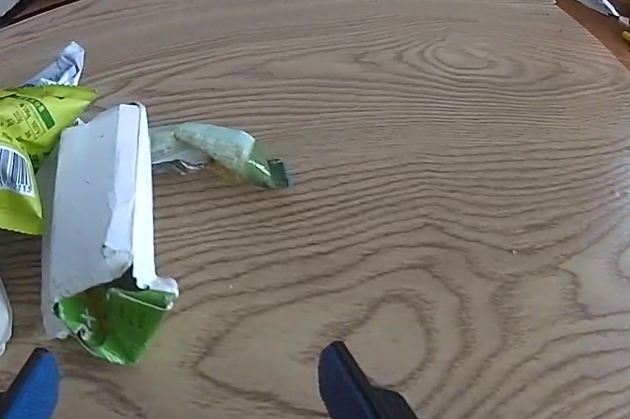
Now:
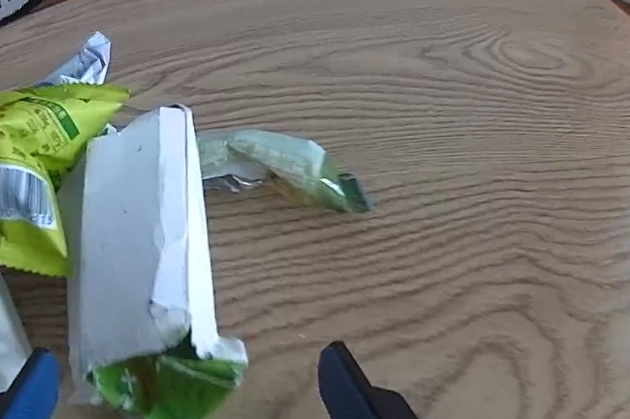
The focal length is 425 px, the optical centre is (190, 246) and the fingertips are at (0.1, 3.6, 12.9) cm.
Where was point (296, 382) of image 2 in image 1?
[225, 323]
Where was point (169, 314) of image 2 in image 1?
[116, 255]
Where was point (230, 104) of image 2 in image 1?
[182, 104]
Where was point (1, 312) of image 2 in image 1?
out of view
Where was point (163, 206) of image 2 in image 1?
[117, 178]
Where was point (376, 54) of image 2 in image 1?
[315, 60]
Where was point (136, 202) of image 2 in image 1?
[97, 175]
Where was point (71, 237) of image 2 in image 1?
[46, 205]
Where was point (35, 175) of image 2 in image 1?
[19, 155]
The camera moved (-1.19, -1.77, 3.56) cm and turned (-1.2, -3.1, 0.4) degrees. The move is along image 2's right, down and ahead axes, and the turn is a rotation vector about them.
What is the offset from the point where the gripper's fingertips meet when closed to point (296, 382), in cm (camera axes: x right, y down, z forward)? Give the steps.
Match in image 1: (225, 323)
Lens distortion: too large to triangulate
Depth by eye: about 13.4 cm
Right of the camera: about 3.6 cm
Down from the camera: about 4.6 cm
From the fingertips = (right, down, depth) - fingertips = (3.6, 4.6, 13.4) - (0.1, 3.6, 12.9) = (3.5, 1.0, 0.5) cm
Between the fingers? maybe
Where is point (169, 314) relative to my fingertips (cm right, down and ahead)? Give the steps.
Match in image 1: (116, 255)
Lens distortion: small
Without the rotation = (116, 255) rotated by (1.2, 3.1, -0.4) degrees = (140, 246)
Parallax in y = 246 - 314 = -68 px
Pixels from centre = 246 - 246 = 0 px
Depth = (focal length * move down - pixels from centre * move ahead) / parallax = (425 * (-1.77) - 0 * 3.56) / (-68) = (-752.25 - 0) / (-68) = -752.25 / (-68) = 11.1 cm
Right of the camera = (x - centre x) * depth / focal length = (169 - 190) * 11.1 / 425 = -0.5 cm
Down from the camera = (y - centre y) * depth / focal length = (314 - 246) * 11.1 / 425 = 1.8 cm
From the fingertips = (right, down, depth) - fingertips = (-0.5, 1.8, 11.1) - (0.1, 3.6, 12.9) = (-0.6, -1.8, -1.8) cm
Between the fingers? no
